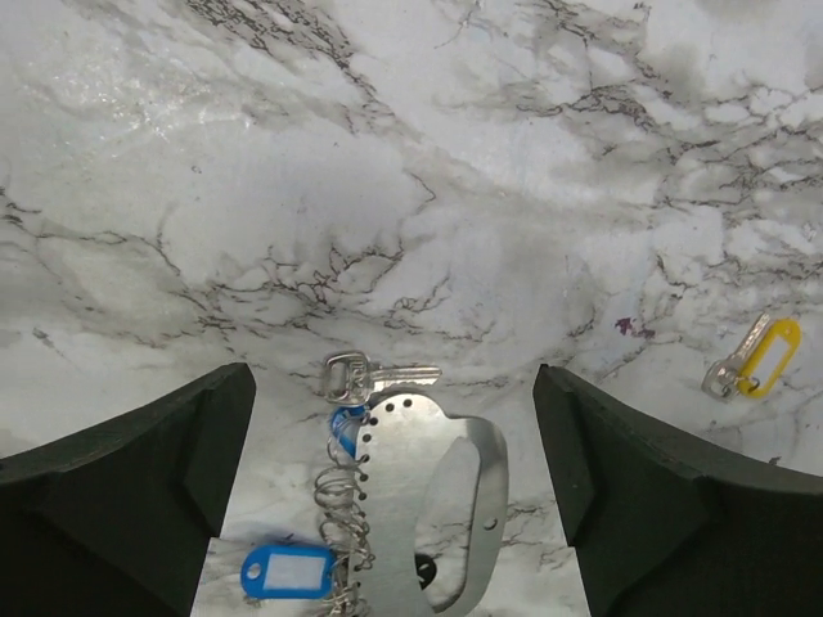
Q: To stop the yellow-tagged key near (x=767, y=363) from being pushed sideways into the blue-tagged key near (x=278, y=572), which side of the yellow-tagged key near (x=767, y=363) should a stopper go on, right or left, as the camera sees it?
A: left
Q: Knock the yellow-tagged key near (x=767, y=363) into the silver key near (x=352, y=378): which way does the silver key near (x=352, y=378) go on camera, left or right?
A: left
